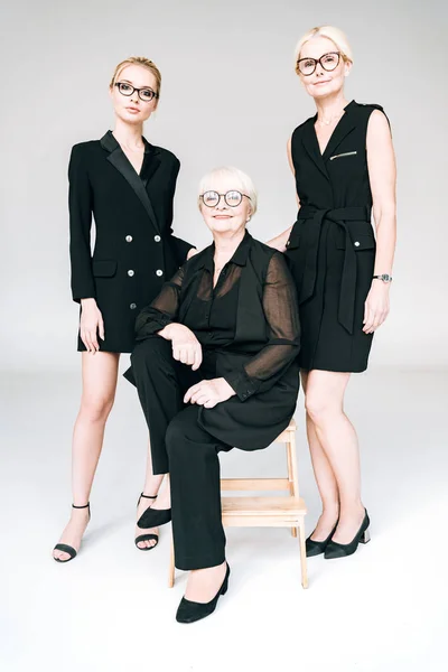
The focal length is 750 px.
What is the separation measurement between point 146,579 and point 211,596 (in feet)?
1.18

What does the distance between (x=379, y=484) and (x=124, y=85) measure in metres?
2.16

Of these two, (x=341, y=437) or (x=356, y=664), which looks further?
(x=341, y=437)

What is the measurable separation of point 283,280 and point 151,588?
46.2 inches

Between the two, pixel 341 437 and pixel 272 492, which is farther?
pixel 272 492

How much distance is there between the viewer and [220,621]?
7.86 ft

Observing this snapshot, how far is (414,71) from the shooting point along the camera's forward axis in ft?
19.8

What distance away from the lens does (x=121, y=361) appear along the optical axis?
6.17m

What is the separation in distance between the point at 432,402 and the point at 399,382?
580 mm

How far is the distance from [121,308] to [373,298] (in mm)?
957

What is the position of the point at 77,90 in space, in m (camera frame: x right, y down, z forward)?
(-1.16, -1.96, 5.94)

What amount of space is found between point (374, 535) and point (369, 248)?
1176mm

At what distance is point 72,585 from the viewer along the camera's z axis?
265cm

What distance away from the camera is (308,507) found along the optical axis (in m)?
3.32

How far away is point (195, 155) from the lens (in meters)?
5.90

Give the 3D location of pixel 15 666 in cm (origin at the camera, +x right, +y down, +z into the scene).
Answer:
(-61, 96, 217)

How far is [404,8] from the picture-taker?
19.7 ft

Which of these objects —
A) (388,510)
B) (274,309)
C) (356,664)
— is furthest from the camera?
(388,510)

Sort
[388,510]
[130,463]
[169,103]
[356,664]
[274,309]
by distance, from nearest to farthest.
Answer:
[356,664], [274,309], [388,510], [130,463], [169,103]

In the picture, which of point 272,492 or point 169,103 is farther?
point 169,103

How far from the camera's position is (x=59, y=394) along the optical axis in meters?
5.30

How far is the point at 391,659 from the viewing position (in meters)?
2.19

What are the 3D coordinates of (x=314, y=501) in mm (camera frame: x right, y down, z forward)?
(409, 750, 3389)
